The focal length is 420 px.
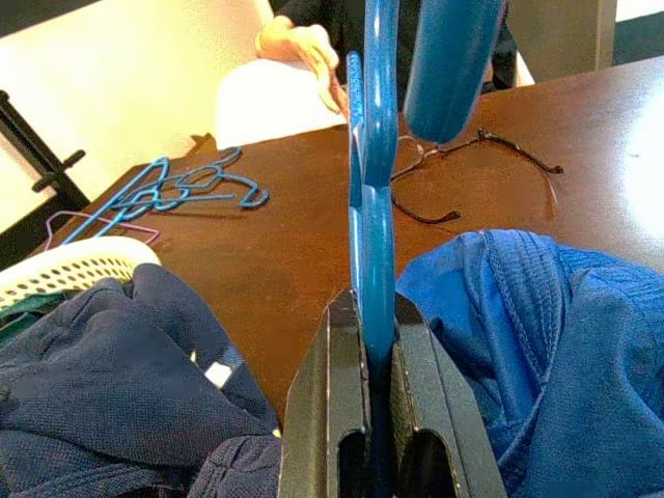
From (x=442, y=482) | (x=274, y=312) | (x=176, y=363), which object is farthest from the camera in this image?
(x=274, y=312)

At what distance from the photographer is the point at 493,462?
6.1 cm

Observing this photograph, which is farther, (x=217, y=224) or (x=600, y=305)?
(x=217, y=224)

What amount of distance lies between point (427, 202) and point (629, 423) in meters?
0.283

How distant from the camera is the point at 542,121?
45.3 cm

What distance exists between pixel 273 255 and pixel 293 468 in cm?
36.0

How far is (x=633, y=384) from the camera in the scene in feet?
0.480

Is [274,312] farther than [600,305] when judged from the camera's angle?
Yes

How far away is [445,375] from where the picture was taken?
0.074 meters

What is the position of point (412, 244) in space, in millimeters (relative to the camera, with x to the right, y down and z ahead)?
(73, 3, 365)

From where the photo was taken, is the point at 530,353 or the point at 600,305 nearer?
the point at 600,305

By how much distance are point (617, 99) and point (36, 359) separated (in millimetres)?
557

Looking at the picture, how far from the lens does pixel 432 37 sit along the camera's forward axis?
0.246 feet

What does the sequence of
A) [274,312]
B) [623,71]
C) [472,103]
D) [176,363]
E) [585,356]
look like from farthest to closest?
[623,71], [274,312], [176,363], [585,356], [472,103]

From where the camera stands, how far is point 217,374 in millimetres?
249

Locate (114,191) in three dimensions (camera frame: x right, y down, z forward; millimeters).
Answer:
(-379, -88, 757)

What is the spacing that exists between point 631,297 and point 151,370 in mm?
219

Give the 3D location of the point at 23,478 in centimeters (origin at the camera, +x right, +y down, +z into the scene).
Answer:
(-12.5, 9.8, 17.6)

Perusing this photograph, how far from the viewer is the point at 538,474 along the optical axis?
0.150 m

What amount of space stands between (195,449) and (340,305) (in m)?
0.153

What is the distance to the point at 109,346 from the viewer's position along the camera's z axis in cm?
22.1

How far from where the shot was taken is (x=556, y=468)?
14.7 cm

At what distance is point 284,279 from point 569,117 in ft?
1.120
